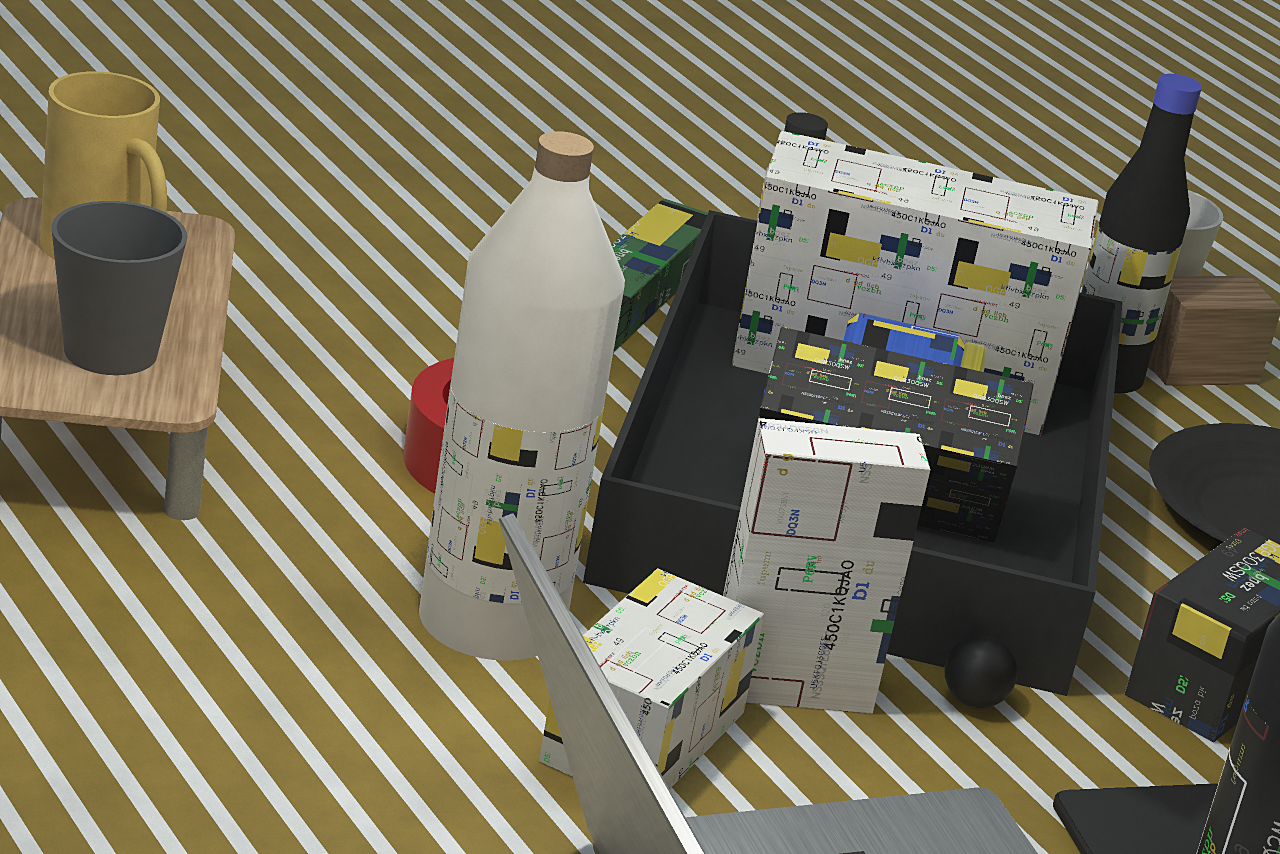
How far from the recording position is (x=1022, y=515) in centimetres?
193.4

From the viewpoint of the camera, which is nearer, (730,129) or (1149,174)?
(1149,174)

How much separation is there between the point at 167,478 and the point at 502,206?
52.5cm

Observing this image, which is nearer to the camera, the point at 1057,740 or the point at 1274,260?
the point at 1057,740

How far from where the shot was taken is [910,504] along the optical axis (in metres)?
1.641

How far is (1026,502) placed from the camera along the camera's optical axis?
1950 millimetres

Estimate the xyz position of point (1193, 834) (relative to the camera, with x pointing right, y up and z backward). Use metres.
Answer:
(0.311, -0.229, -1.645)

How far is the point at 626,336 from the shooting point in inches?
81.19

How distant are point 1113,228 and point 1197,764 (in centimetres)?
47.9

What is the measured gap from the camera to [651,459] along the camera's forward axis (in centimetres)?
192.3

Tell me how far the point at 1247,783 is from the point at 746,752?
0.293 metres

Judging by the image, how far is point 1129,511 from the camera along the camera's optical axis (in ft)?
6.452

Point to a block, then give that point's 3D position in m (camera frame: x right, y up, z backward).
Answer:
(1214, 331), at (0.416, 0.069, -2.121)

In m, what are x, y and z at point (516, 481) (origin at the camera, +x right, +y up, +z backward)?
(-0.069, -0.031, -1.641)

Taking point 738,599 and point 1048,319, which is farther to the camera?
point 1048,319

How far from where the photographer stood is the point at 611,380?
6.604 ft

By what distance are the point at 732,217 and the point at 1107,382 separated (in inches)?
11.96

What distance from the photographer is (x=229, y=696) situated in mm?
1631
